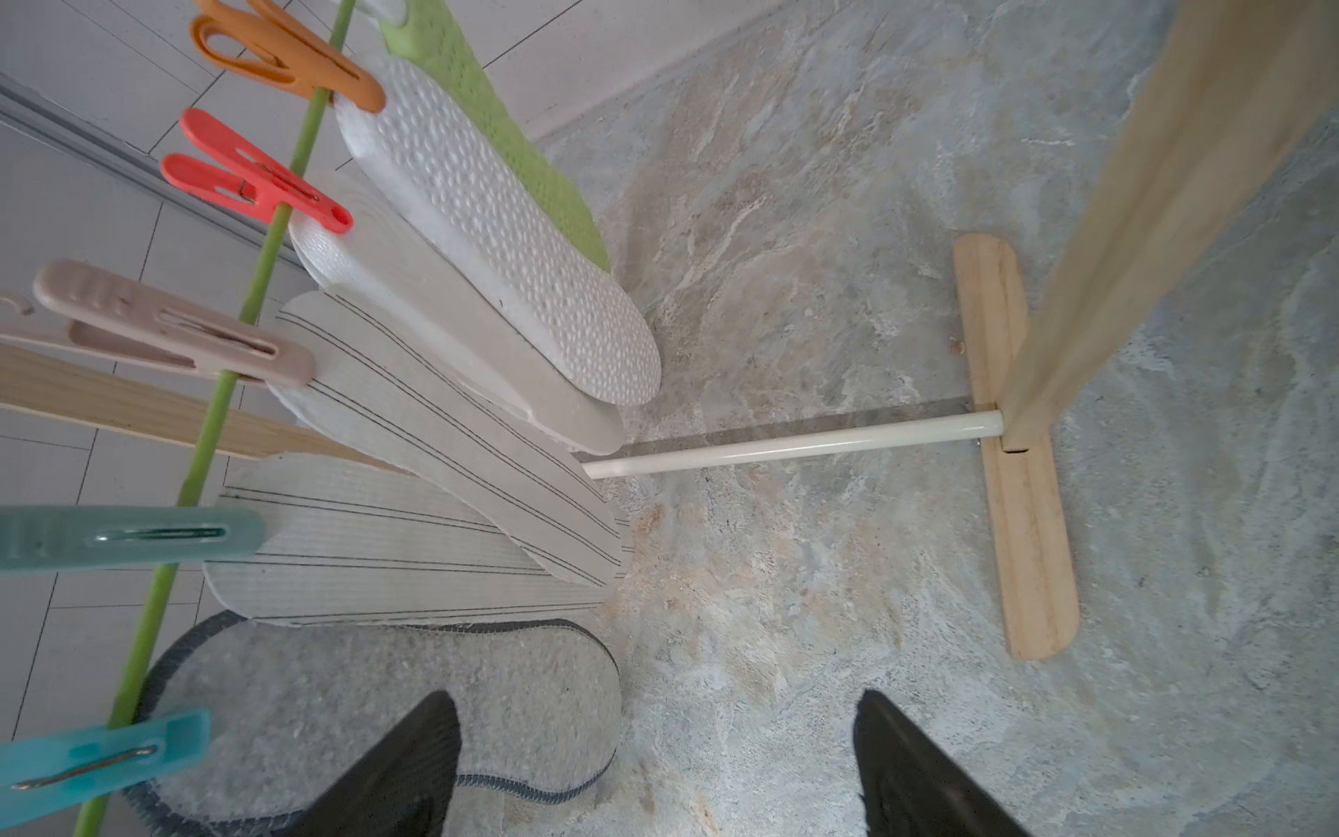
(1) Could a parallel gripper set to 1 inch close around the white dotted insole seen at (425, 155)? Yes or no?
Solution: No.
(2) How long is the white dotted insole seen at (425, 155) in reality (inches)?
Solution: Roughly 8.0 inches.
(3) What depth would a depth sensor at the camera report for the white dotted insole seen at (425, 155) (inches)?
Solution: Roughly 7.4 inches.
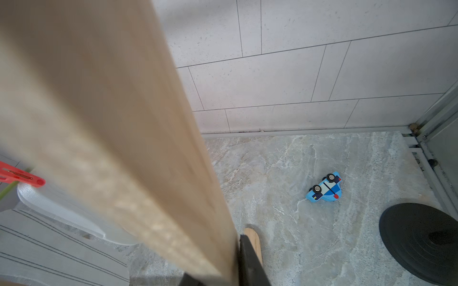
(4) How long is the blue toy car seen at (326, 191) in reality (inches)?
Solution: Roughly 2.9 inches.
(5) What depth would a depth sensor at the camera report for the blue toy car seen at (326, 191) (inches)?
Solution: Roughly 13.0 inches.
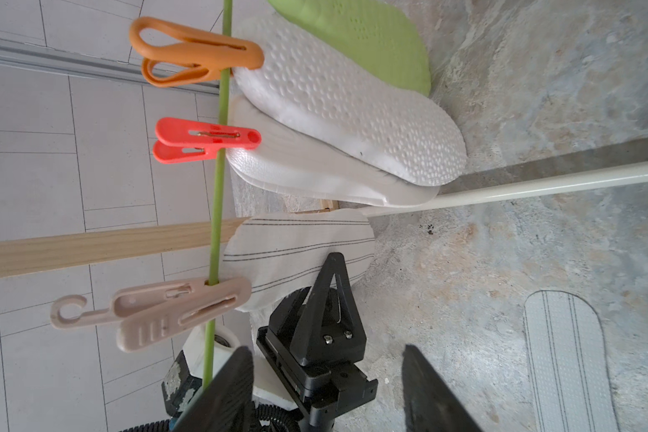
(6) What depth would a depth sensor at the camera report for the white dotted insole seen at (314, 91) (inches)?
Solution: Roughly 6.1 inches.
